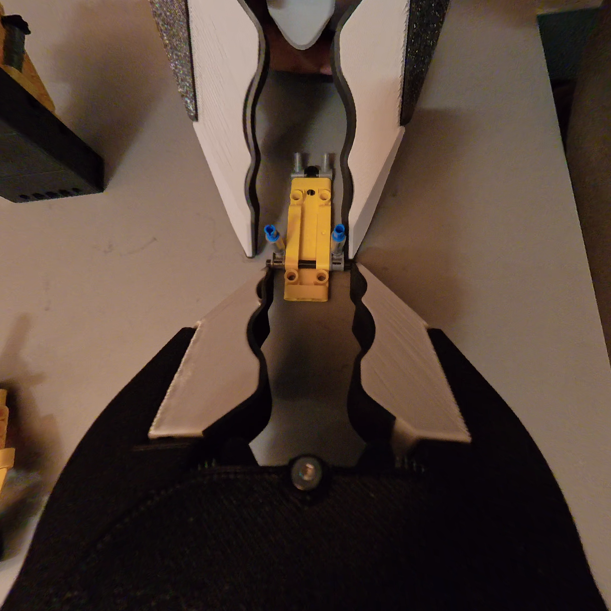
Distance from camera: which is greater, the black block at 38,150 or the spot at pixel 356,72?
The black block at 38,150.

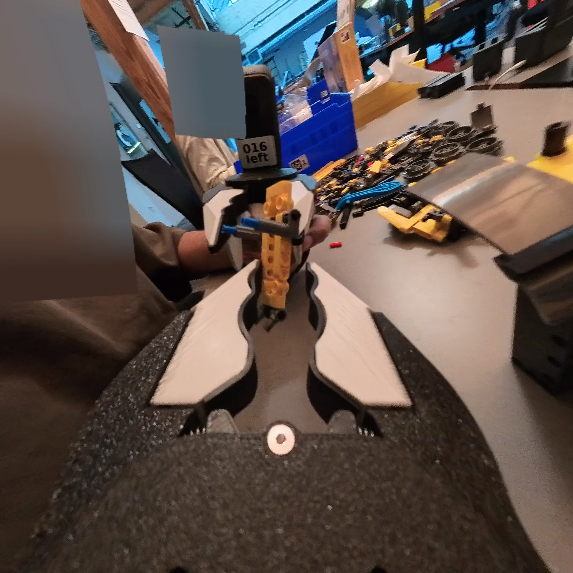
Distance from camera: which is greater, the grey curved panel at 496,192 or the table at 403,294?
The table.

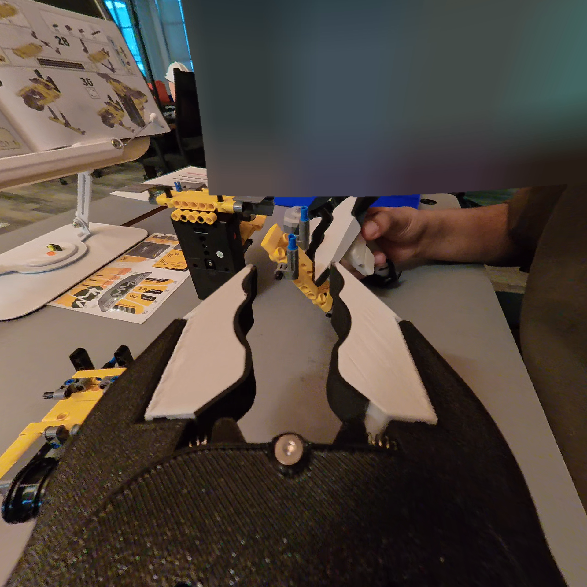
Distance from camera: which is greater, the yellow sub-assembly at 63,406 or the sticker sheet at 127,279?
The sticker sheet.

